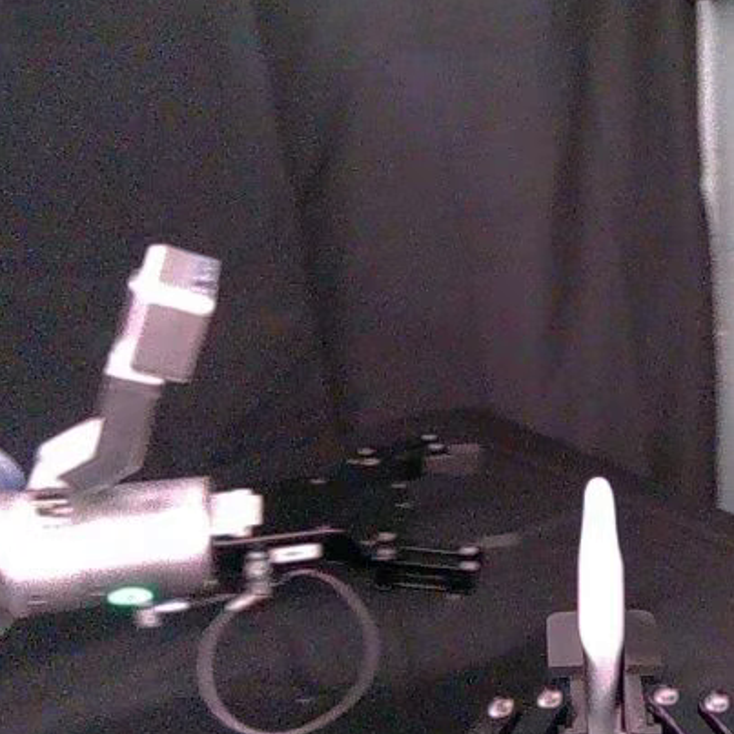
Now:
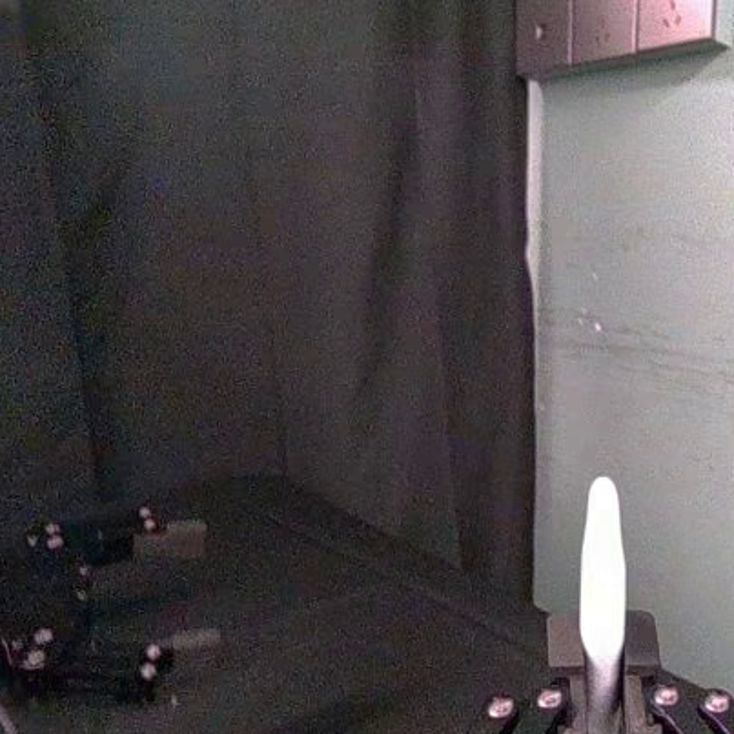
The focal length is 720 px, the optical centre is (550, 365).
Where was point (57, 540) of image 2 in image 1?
[373, 460]
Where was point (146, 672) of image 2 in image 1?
[469, 566]
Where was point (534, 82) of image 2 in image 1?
[705, 1]
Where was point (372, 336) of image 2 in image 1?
[559, 272]
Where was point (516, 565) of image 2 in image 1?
[704, 486]
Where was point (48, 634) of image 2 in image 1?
[387, 535]
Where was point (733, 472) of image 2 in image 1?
out of view
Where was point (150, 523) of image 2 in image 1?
[435, 446]
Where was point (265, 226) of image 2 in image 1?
[459, 175]
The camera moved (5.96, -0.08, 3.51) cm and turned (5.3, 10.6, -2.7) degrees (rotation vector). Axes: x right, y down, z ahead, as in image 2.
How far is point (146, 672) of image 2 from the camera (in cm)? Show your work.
In image 1: (469, 566)
Lens distortion: small
Without the rotation = (469, 566) rotated by (-5.3, -10.6, 2.7) degrees = (313, 642)
Shift in x = 313 - 146 = 167 px
Pixels from centre = 313 - 550 = -237 px
Depth = (focal length * move right - pixels from centre * move ahead) / shift = (720 * 5.96 - (-237) * 3.51) / 167 = (4291.2 - (-831.87)) / 167 = 5123.07 / 167 = 30.7 cm
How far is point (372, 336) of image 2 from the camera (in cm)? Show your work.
In image 1: (559, 272)
Lens distortion: small
Without the rotation = (559, 272) rotated by (-5.3, -10.6, 2.7) degrees = (428, 336)
Shift in x = 428 - 372 = 56 px
Pixels from centre = 428 - 550 = -122 px
Depth = (focal length * move right - pixels from centre * move ahead) / shift = (720 * 5.96 - (-122) * 3.51) / 56 = (4291.2 - (-428.22)) / 56 = 4719.42 / 56 = 84.3 cm
